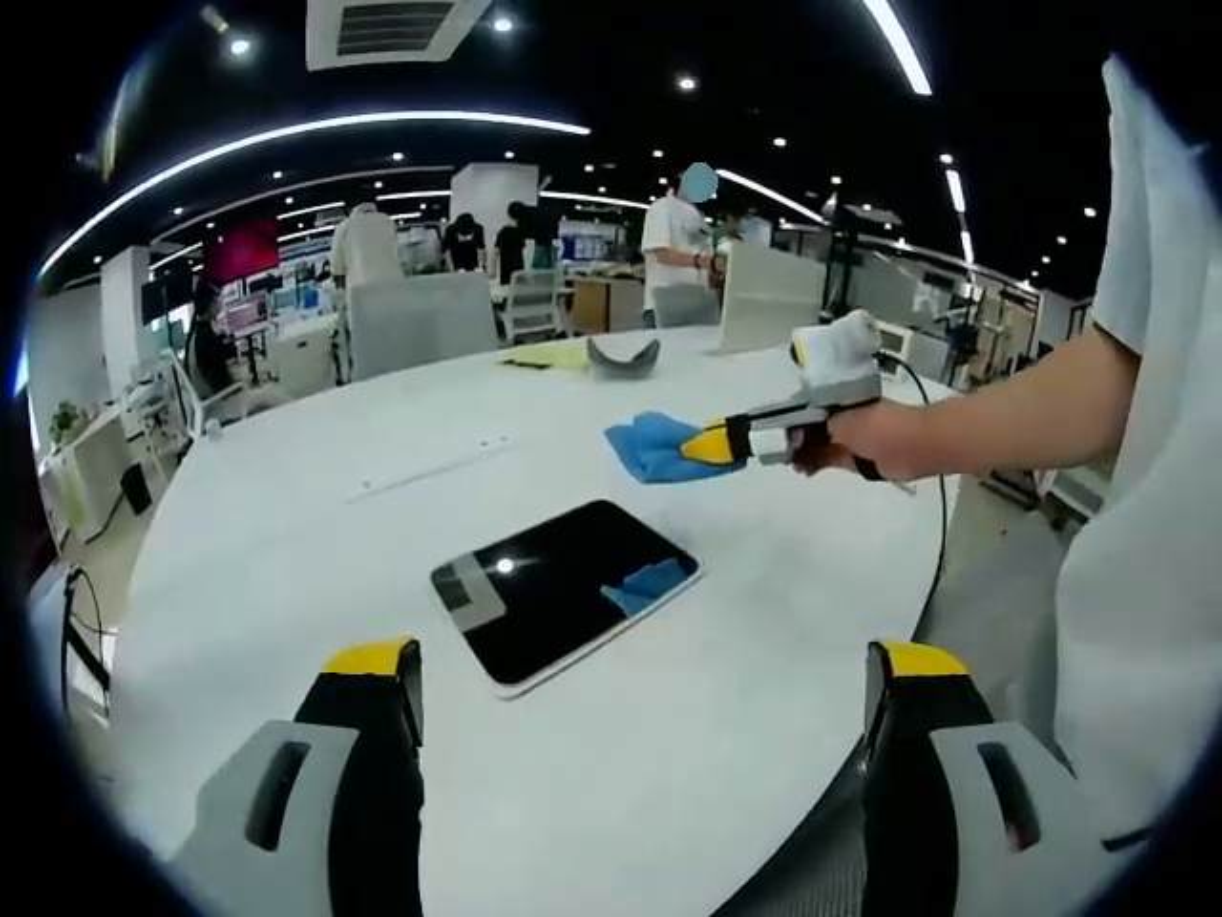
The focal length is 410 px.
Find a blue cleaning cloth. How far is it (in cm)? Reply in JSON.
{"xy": [646, 444], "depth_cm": 37.1}
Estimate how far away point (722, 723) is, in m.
0.254
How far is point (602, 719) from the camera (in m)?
0.254
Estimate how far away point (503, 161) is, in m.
4.291
